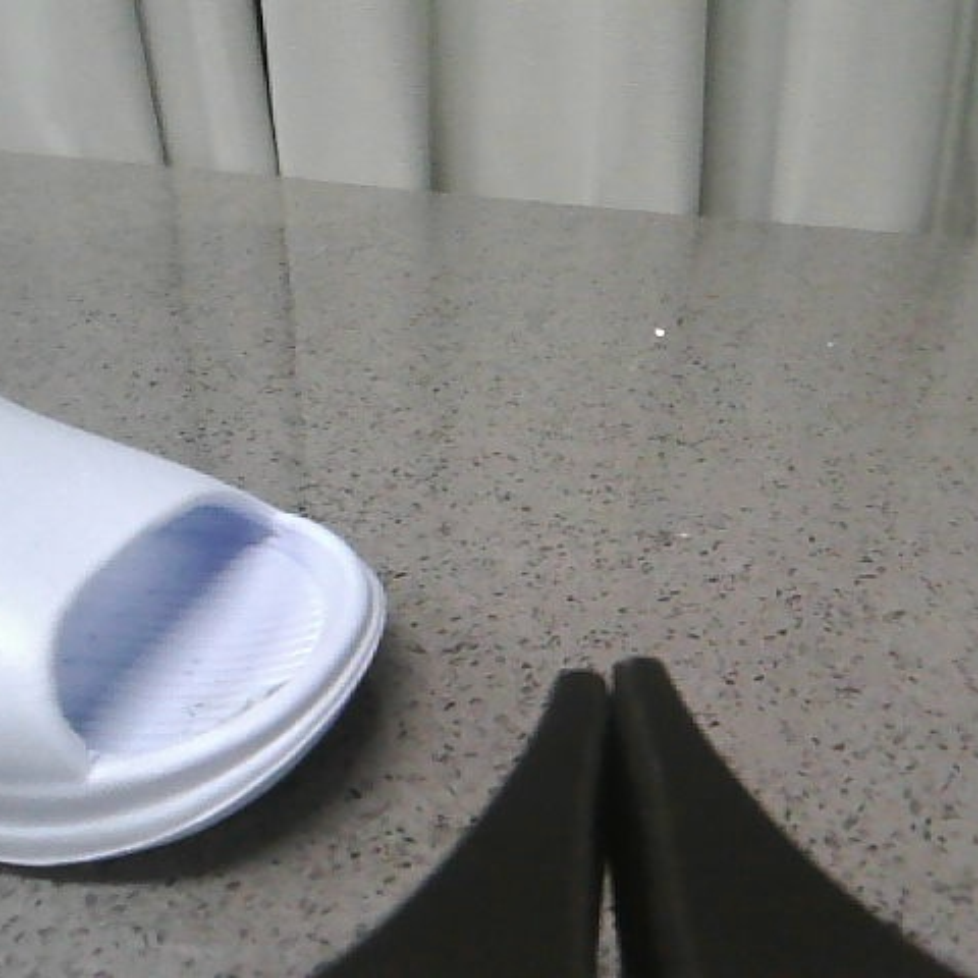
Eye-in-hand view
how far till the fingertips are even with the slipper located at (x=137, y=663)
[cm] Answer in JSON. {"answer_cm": 7.3}
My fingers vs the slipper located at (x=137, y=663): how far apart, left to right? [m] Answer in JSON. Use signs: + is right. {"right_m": -0.092}
